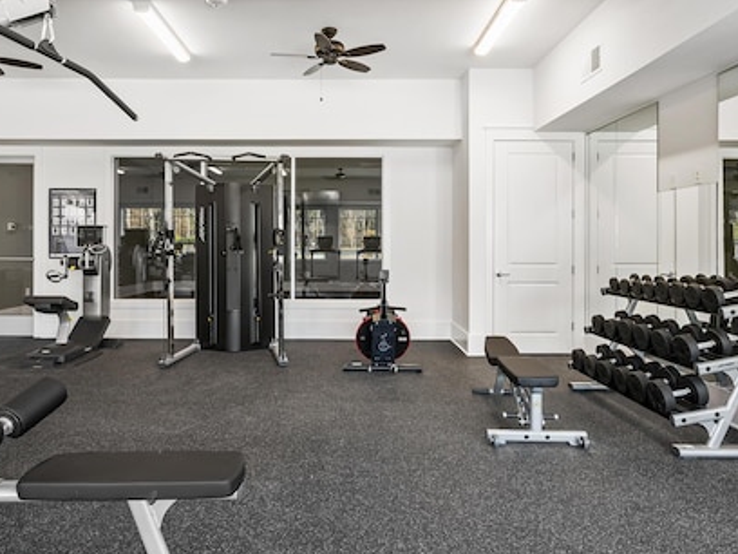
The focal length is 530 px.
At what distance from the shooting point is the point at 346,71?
18.5 feet

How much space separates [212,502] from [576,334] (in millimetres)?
4454

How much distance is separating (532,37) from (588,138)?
1431 mm

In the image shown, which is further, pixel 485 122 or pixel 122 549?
pixel 485 122

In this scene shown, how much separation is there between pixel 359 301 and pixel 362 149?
189cm

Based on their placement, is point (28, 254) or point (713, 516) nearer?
point (713, 516)

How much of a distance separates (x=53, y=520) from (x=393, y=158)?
512 centimetres

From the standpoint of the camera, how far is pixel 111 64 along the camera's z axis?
5276mm

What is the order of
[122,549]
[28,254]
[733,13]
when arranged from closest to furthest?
1. [122,549]
2. [733,13]
3. [28,254]

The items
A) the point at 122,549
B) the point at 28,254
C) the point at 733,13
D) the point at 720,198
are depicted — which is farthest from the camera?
the point at 28,254

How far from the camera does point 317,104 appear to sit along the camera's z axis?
587 centimetres

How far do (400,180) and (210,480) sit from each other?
205 inches

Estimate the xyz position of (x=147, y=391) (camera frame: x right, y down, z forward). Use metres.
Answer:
(-1.83, 0.93, 4.39)

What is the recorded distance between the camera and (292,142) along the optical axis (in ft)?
19.8

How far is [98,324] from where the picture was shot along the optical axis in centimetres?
596

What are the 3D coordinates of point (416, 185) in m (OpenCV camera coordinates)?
(0.58, -1.15, 6.53)

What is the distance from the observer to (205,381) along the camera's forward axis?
4736 mm

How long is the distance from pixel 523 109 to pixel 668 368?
3188 mm

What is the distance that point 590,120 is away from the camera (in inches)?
202

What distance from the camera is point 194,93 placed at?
5.81 meters

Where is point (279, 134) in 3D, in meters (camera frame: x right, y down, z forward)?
(-1.02, -1.62, 5.88)

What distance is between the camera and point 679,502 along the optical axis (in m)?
2.64

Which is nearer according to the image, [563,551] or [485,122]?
[563,551]
